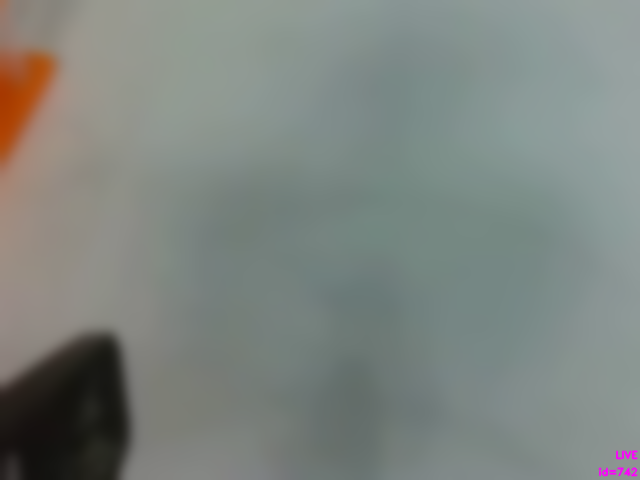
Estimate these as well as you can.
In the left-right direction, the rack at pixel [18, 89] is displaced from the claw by 5.6 inches to the left.
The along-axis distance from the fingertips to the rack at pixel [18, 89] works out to 7.6 inches.
